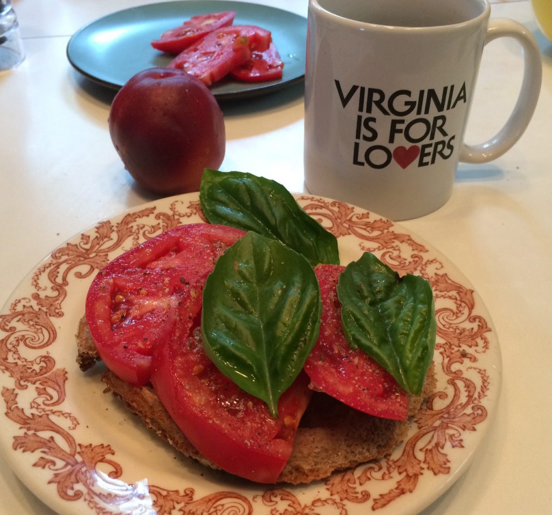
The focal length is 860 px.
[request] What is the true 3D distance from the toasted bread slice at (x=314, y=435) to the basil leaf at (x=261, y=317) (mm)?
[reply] approx. 49 millimetres
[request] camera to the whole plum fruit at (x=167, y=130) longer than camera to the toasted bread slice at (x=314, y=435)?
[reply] yes
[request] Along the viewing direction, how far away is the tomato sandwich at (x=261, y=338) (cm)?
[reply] approx. 32.5 centimetres
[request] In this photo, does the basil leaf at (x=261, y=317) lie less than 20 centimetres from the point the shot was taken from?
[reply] no
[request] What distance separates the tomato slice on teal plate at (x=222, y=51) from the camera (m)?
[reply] approx. 0.601 metres
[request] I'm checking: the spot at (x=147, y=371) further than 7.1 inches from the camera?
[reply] yes
